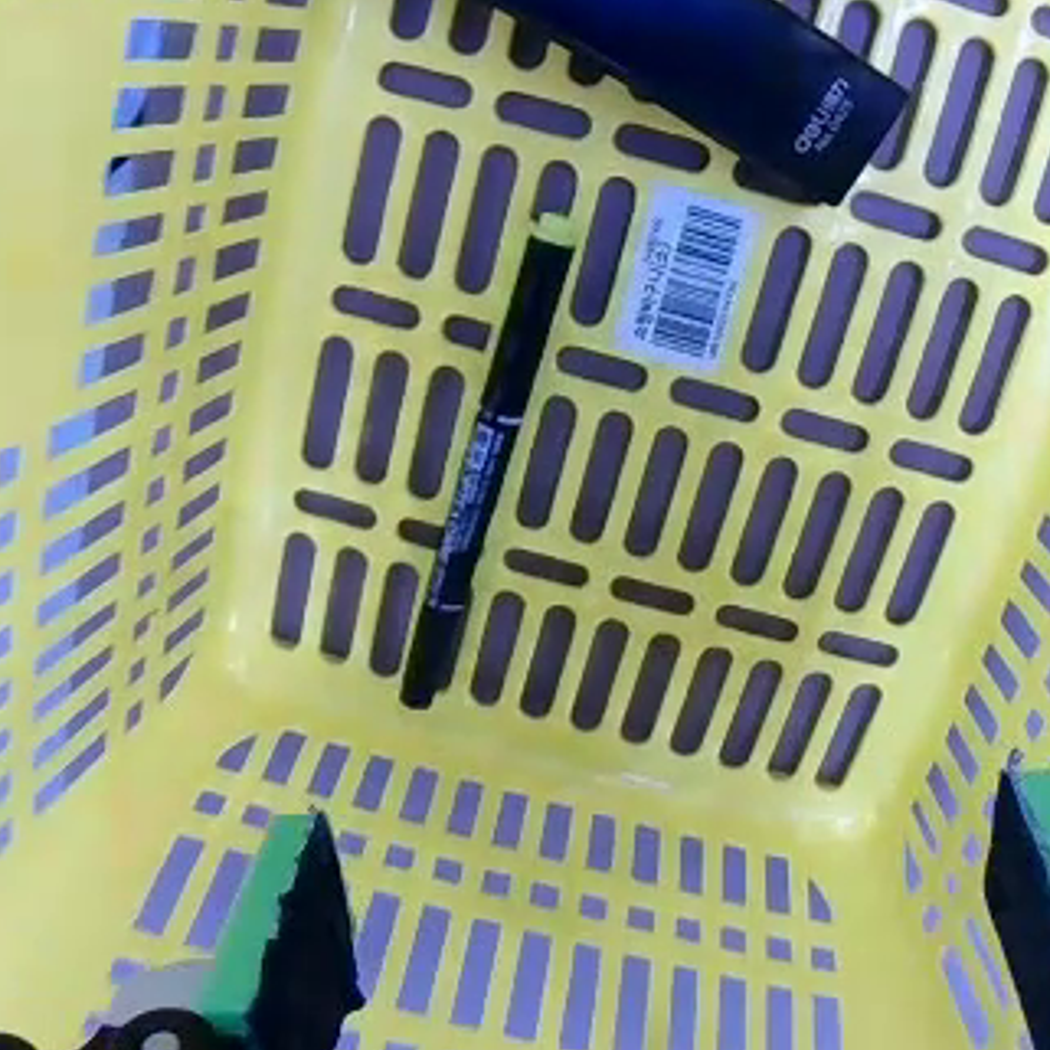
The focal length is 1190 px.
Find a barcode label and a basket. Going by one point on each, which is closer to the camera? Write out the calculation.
Barcode label: at (682, 286), depth ≈ 26.7 cm
Basket: at (63, 201), depth ≈ 17.5 cm
Comparison: 17.5 < 26.7
Answer: basket
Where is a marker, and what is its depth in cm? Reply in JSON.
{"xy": [534, 302], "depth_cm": 26.3}
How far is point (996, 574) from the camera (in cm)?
28.3
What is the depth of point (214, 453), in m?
0.272
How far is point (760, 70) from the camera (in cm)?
21.0
